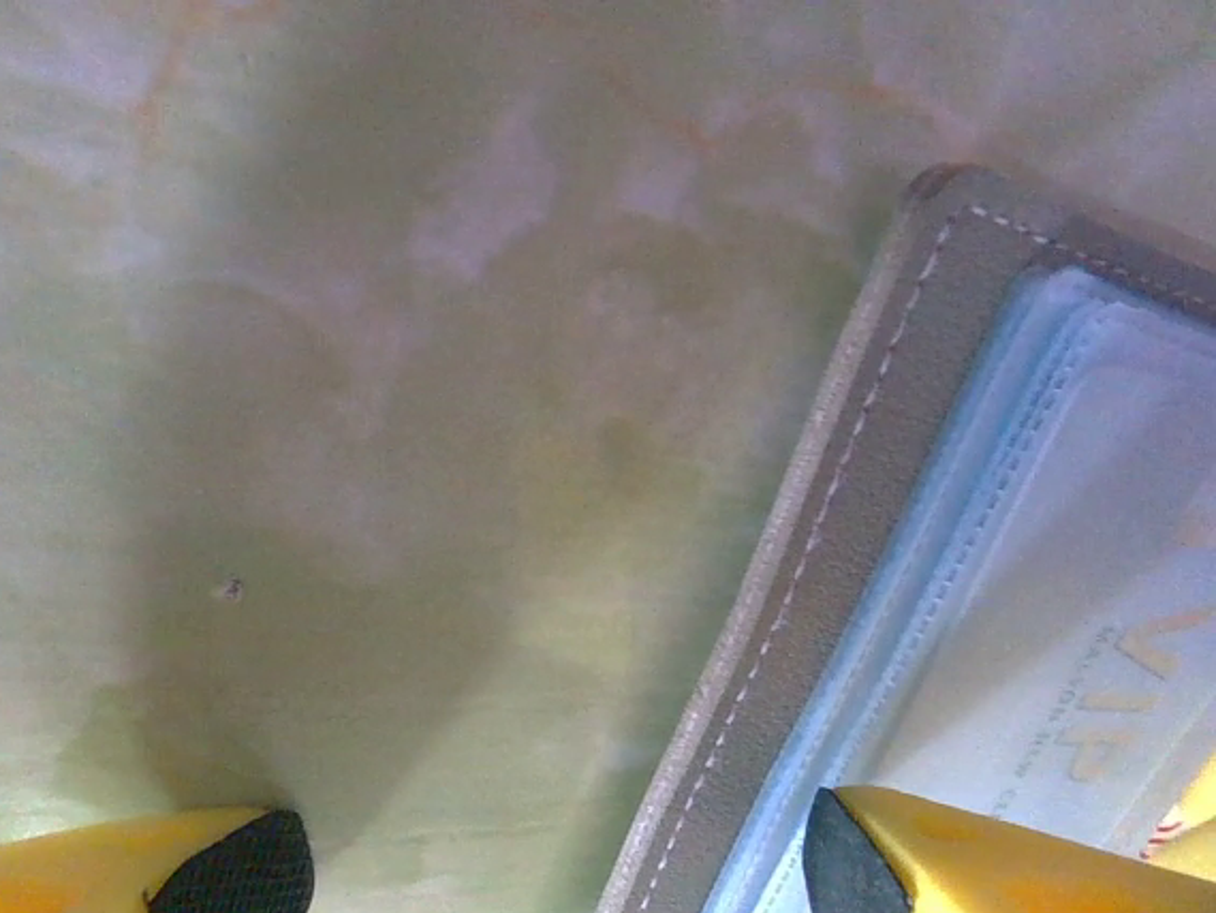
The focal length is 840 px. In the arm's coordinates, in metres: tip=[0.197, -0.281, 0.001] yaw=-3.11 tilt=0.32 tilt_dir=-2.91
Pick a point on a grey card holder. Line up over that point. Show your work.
Grey card holder: at (967, 234)
Where the gripper would land: (541, 775)
Gap right in the image: about 0.033 m
Gap up in the image: about 0.060 m
Image right, in the arm's axes = (cos(yaw), sin(yaw)) = (cos(-3.11), sin(-3.11)) = (-1.000, -0.032)
Image up, in the arm's axes = (-sin(yaw), cos(yaw)) = (0.032, -1.000)
Move = gap right * image right + gap up * image up = 0.033 * (-1.000, -0.032) + 0.060 * (0.032, -1.000) = (-0.031, -0.061) m
Target = tip + move = (0.197, -0.281) + (-0.031, -0.061) = (0.166, -0.342) m
Length of the move = sqrt((-0.031)^2 + (-0.061)^2) = 0.068 m
Lined up already (within 0.02 m)? 0.068 >= 0.02, so no
